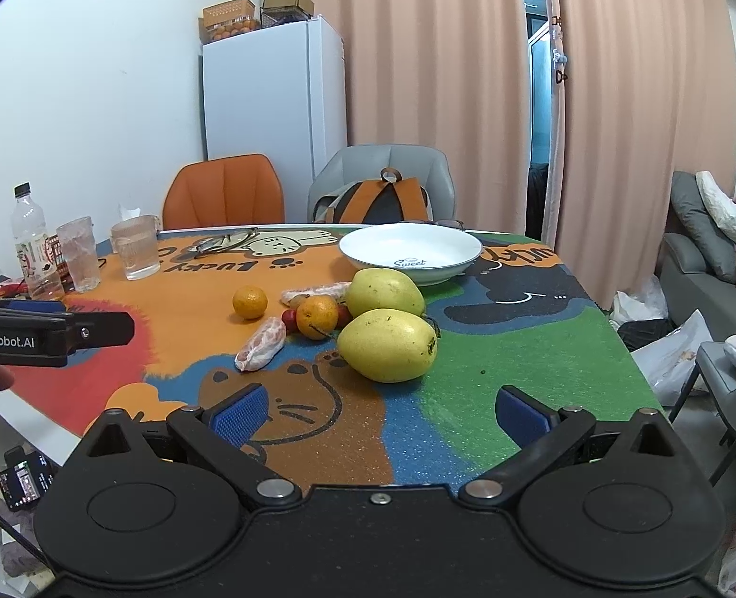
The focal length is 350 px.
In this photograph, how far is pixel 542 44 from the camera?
128.4cm

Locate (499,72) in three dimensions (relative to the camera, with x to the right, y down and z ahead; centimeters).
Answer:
(61.8, -109.0, 135.0)

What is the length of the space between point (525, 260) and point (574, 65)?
1464 millimetres

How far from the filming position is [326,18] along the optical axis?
137.2 cm

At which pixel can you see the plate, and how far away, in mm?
(411, 254), 527 mm

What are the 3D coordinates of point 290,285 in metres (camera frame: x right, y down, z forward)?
(-0.103, -0.018, 0.459)

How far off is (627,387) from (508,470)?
10.75 inches

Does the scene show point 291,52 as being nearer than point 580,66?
Yes

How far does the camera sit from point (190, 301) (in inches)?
16.70

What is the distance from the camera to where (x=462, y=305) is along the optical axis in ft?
1.299

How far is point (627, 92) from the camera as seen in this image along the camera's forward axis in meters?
1.174

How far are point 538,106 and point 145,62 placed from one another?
171.6cm

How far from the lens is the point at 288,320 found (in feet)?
1.126

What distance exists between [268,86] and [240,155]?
0.960ft

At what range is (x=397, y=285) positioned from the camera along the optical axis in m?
0.327

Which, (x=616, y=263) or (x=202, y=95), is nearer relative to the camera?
(x=202, y=95)

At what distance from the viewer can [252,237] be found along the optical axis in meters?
0.657

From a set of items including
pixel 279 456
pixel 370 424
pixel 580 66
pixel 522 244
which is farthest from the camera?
pixel 580 66
